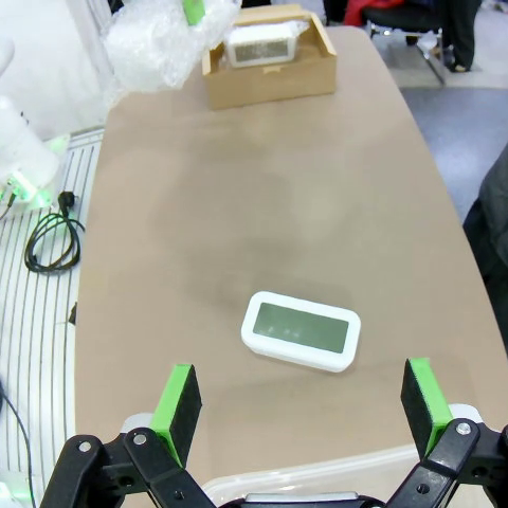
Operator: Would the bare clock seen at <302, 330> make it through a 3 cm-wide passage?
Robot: No
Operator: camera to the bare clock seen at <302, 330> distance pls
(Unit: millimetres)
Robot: 443
